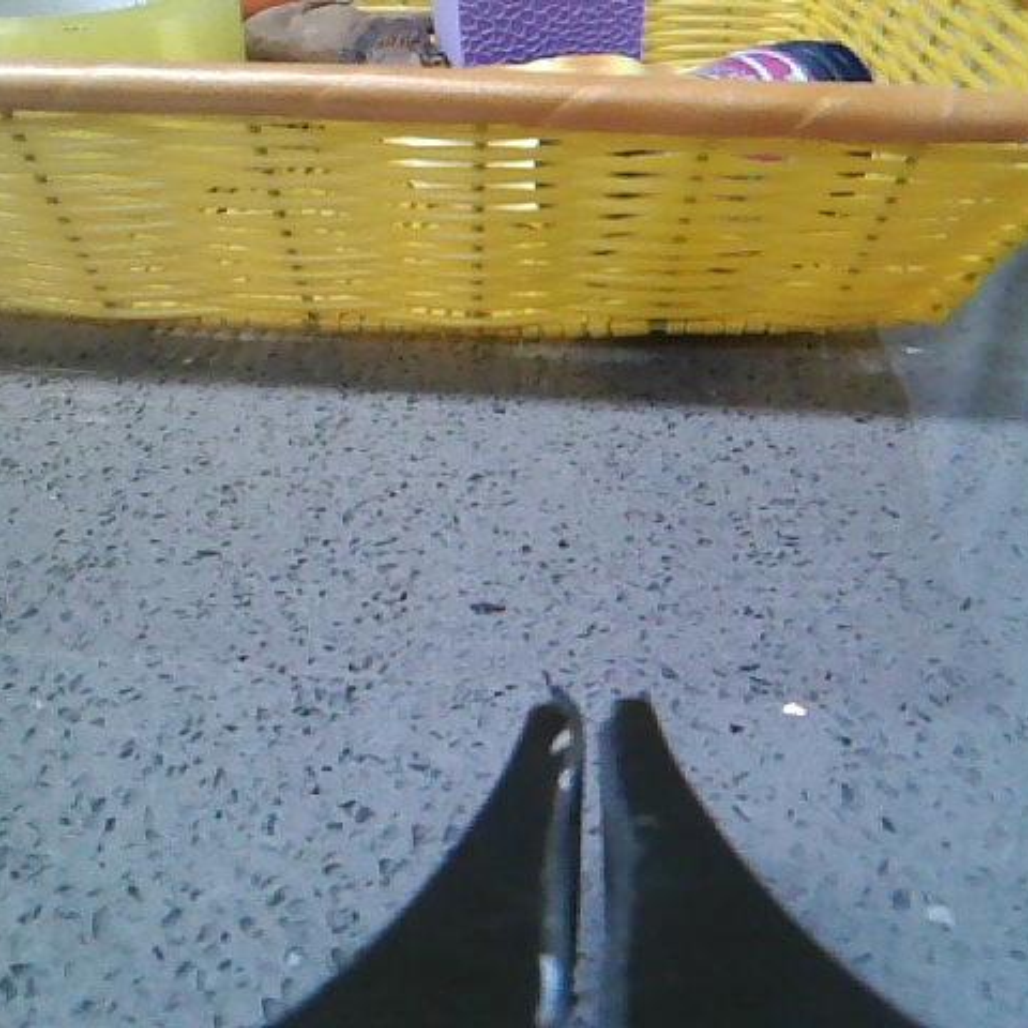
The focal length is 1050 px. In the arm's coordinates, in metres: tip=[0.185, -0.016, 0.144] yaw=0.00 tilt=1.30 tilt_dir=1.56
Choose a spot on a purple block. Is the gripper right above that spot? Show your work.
Purple block: pixel (478, 31)
Going straight down, the gripper lands at: (587, 965)
Offset right in the image: about -0.027 m
Offset up in the image: about 0.269 m
Image right, in the arm's axes = (cos(yaw), sin(yaw)) = (cos(0.00), sin(0.00)) = (1.000, 0.000)
Image up, in the arm's axes = (-sin(yaw), cos(yaw)) = (0.000, 1.000)
Move = offset right * image right + offset up * image up = -0.027 * (1.000, 0.000) + 0.269 * (0.000, 1.000) = (-0.027, 0.269) m
New position = tip + move = (0.185, -0.016) + (-0.027, 0.269) = (0.158, 0.253) m
Length of the move = sqrt((-0.027)^2 + 0.269^2) = 0.270 m
Lined up (within 0.02 m)? 0.270 >= 0.02, so no
